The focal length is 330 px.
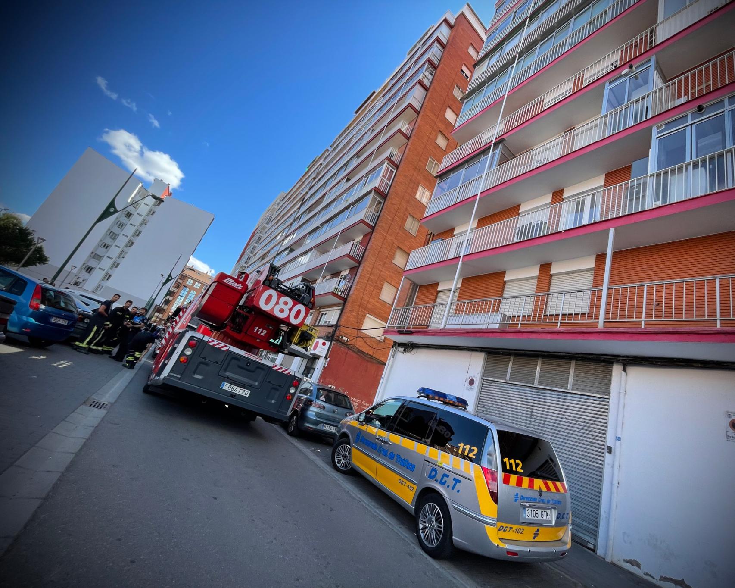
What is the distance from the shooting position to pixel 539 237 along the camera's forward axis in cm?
951

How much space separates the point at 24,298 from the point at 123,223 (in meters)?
64.7

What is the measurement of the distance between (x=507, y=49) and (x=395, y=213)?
401 inches

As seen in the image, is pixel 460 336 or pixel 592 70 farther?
pixel 592 70

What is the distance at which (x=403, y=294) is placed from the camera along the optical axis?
1812cm

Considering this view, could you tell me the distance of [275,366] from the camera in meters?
6.41

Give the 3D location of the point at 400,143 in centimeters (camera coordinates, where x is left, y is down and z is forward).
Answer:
(-248, -1134, 2461)

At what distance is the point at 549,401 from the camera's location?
782 centimetres

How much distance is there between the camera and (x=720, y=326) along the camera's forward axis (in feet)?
19.6

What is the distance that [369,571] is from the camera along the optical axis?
2.98 metres

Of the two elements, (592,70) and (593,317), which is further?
(592,70)

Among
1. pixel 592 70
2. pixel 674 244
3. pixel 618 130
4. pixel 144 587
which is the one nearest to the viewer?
pixel 144 587

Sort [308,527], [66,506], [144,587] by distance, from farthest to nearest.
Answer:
1. [308,527]
2. [66,506]
3. [144,587]

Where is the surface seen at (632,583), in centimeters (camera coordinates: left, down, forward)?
(-402, 439, 496)

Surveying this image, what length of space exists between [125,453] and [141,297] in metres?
47.6

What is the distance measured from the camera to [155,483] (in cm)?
334

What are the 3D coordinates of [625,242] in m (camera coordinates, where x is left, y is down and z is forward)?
(-6.52, -1.29, 8.26)

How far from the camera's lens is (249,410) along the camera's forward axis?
634 centimetres

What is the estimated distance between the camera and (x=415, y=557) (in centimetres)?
361

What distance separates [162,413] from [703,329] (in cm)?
954

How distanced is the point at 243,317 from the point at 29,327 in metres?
4.45

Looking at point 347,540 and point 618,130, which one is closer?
point 347,540

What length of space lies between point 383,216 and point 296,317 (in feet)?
50.7
